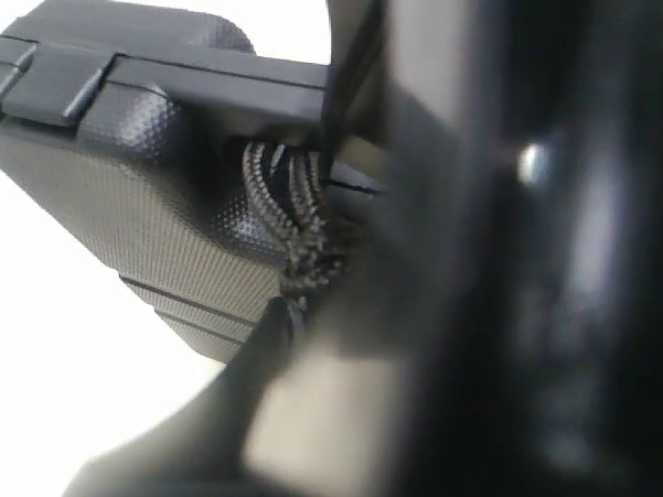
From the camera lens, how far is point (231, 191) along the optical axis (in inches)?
6.89

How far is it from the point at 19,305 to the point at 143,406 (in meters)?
0.151

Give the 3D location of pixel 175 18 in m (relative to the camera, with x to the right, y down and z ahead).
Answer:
(-0.050, -0.074, 0.171)

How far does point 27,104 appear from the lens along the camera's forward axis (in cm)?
16.1

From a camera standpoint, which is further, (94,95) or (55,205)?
(55,205)

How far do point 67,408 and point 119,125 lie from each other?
28.2 cm

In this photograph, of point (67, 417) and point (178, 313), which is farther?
point (67, 417)

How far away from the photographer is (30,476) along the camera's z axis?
1.141ft

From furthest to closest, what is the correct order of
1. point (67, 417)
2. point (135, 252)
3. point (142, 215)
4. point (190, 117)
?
point (67, 417) > point (135, 252) > point (142, 215) > point (190, 117)

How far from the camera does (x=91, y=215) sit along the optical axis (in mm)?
200

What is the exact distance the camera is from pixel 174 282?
0.235m

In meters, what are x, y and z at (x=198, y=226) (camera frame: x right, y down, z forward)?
(-0.043, -0.007, 0.175)

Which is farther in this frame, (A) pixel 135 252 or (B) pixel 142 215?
(A) pixel 135 252

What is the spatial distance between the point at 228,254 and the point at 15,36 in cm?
10.4

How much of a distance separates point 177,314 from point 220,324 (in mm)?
32

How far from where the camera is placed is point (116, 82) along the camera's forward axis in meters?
0.159

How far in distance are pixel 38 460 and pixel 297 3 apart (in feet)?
1.496

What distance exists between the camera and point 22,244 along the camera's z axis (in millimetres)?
458

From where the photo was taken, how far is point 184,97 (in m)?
0.151

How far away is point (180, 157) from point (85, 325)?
288mm

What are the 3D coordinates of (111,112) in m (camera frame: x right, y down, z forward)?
(-0.062, -0.039, 0.153)

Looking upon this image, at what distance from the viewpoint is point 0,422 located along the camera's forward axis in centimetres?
37.3

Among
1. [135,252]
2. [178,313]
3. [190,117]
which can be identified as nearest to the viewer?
[190,117]
